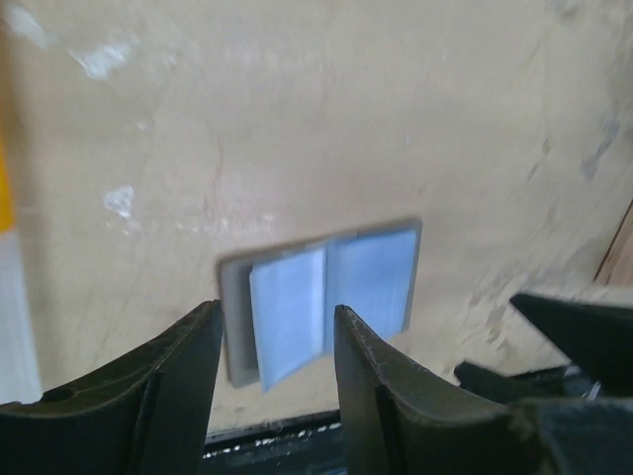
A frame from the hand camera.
**Question:** Distance from the spot at pixel (128, 362) to the spot at pixel (96, 212), in cm? Return JSON.
**Answer:** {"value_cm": 15.8}

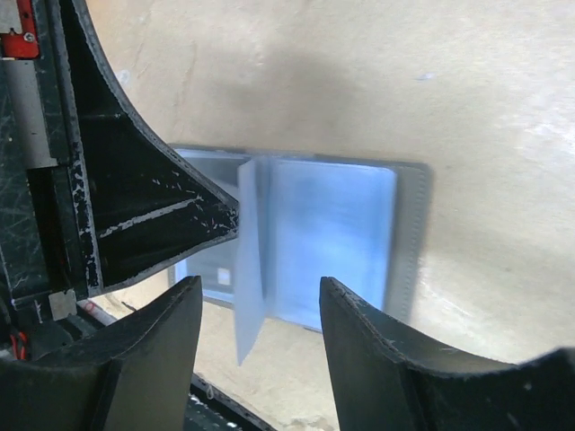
**Question:** Distance from the spot at pixel (187, 141) to the spot at pixel (320, 170), in cm? Return JSON.
**Answer:** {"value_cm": 9.1}

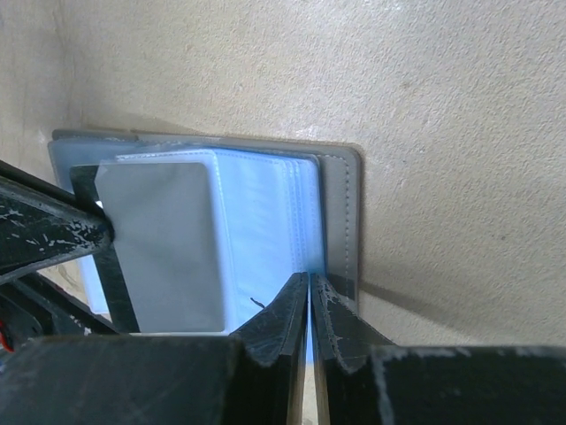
**Question:** Distance from the spot at pixel (134, 272) to the spot at pixel (564, 310), in cm? Return JSON.
**Answer:** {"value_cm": 16.7}

